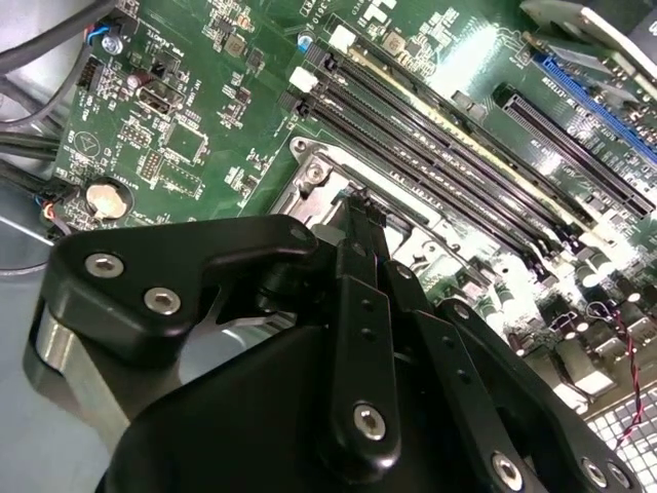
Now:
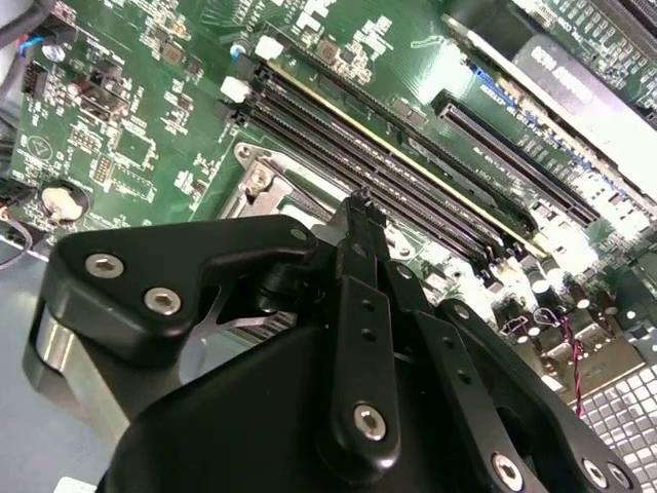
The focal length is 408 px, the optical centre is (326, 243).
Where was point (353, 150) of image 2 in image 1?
[412, 143]
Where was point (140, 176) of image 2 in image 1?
[189, 172]
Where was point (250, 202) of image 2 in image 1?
[304, 198]
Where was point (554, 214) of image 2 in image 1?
[607, 207]
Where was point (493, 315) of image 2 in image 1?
[538, 312]
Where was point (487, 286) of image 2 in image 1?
[540, 280]
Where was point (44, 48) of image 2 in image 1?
[104, 40]
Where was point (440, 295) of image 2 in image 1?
[487, 291]
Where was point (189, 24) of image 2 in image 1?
[254, 15]
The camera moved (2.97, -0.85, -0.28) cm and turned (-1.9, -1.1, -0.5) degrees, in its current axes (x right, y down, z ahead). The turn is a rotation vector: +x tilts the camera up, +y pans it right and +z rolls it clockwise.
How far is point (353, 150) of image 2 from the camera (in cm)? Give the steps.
Same point in image 1: (412, 143)
Lens distortion: small
Corrected for the turn = (412, 143) rotated by (1.9, 1.1, 0.5) degrees = (422, 129)
Parallax in x = 422 − 353 = 69 px
Pixels from centre = 422 − 326 = 96 px
Depth = (focal length × move right − pixels from centre × move ahead) ÷ parallax = (408 × 2.97 − 96 × (-0.28)) ÷ 69 = (1211.76 − (-26.88)) ÷ 69 = 1238.64 ÷ 69 = 18.0 cm
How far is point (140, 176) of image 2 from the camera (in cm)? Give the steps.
Same point in image 1: (189, 172)
Lens distortion: small
Corrected for the turn = (189, 172) rotated by (1.9, 1.1, 0.5) degrees = (198, 157)
Parallax in x = 198 − 140 = 58 px
Pixels from centre = 198 − 326 = -128 px
Depth = (focal length × move right − pixels from centre × move ahead) ÷ parallax = (408 × 2.97 − (-128) × (-0.28)) ÷ 58 = (1211.76 − 35.84) ÷ 58 = 1175.92 ÷ 58 = 20.3 cm
